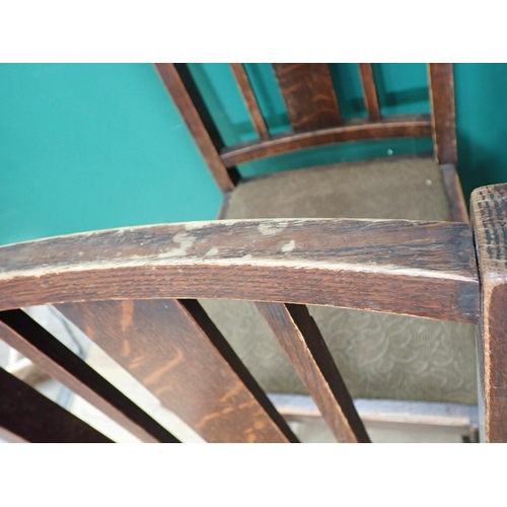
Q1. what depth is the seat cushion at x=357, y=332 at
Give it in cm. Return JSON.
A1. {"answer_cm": 99}

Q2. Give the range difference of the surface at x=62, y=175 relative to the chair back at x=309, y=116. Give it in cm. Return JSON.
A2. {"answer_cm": 37}

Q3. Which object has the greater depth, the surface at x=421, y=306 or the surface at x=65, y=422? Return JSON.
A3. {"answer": "surface at x=65, y=422"}

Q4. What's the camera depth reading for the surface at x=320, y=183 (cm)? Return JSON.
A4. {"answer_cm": 118}

